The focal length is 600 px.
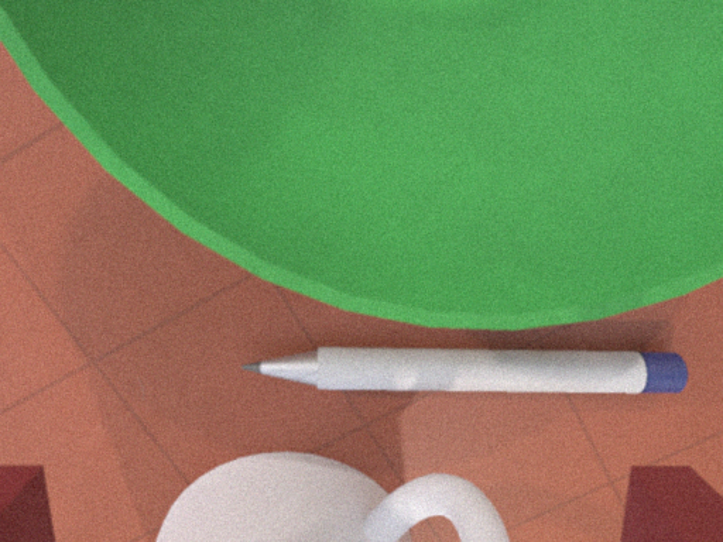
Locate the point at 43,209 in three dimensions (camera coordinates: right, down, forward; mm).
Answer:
(-82, -16, 155)

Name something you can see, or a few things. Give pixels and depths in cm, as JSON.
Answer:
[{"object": "marker", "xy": [480, 370], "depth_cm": 16.1}]

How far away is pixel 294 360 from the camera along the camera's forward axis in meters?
0.162

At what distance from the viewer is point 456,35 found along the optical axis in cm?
14.1

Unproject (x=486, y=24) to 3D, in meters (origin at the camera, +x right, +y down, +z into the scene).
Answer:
(0.029, -0.058, 0.140)

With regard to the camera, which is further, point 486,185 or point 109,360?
point 109,360

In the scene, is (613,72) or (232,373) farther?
(232,373)

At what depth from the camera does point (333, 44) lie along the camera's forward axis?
0.456 feet

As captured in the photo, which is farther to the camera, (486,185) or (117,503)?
(117,503)

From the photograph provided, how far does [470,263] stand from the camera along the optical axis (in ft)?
0.396

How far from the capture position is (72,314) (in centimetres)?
16.4

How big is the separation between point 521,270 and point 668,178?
0.038m

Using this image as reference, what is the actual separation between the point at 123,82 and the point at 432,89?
0.229 feet

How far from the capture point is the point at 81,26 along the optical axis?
0.341 feet

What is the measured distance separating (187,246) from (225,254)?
0.204ft

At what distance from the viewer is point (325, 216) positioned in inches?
4.80

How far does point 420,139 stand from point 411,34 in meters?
0.025

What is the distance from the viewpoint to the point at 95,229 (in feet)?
0.515
